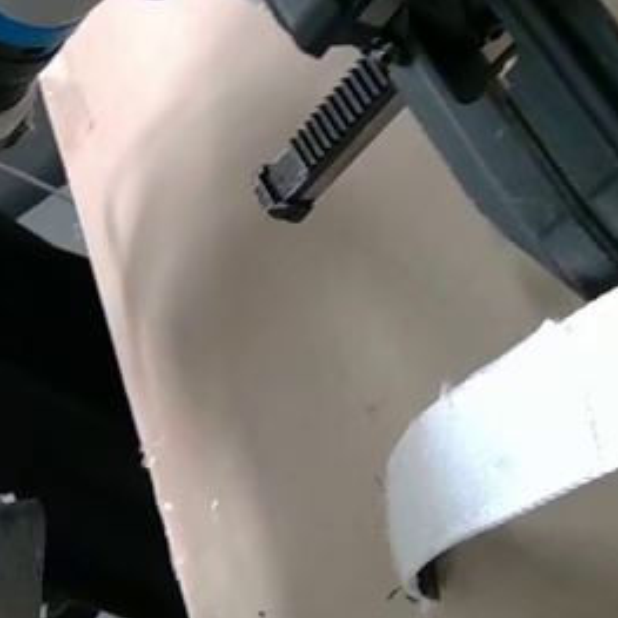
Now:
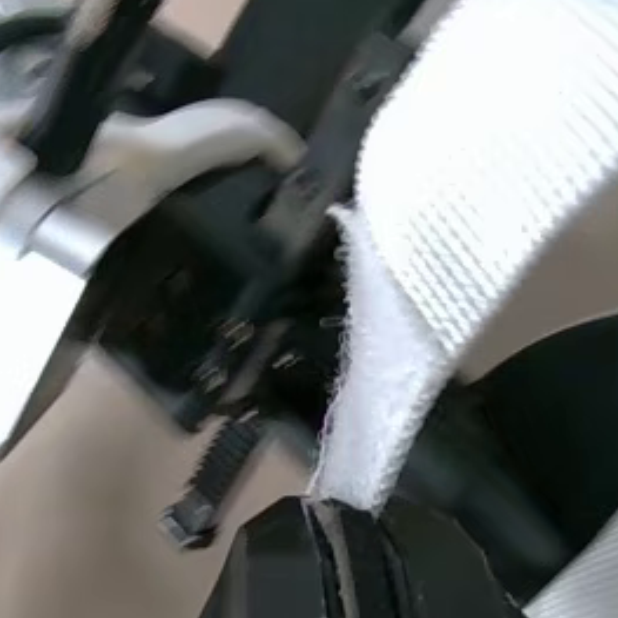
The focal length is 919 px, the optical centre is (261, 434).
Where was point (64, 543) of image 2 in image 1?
[221, 238]
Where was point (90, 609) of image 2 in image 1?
[245, 302]
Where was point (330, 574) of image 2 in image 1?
on the gripper
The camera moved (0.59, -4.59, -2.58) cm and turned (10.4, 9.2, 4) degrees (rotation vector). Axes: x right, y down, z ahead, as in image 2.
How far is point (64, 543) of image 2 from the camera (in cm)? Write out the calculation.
Same point in image 1: (221, 238)
Lens distortion: small
Corrected for the turn = (221, 238) rotated by (-10.4, -9.2, -4) degrees = (65, 414)
Shift in y = 414 − 543 = -129 px
Pixels from centre = 414 − 434 = -20 px
Depth = (focal length × move down − pixels from centre × move ahead) / shift = (919 × (-4.59) − (-20) × (-2.58)) / (-129) = (-4218.21 − 51.6) / (-129) = -4269.81 / (-129) = 33.1 cm
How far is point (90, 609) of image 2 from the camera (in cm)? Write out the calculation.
Same point in image 1: (245, 302)
Lens distortion: small
Corrected for the turn = (245, 302) rotated by (-10.4, -9.2, -4) degrees = (93, 476)
Shift in y = 476 − 609 = -133 px
Pixels from centre = 476 − 434 = 42 px
Depth = (focal length × move down − pixels from centre × move ahead) / shift = (919 × (-4.59) − 42 × (-2.58)) / (-133) = (-4218.21 − (-108.36)) / (-133) = -4109.85 / (-133) = 30.9 cm
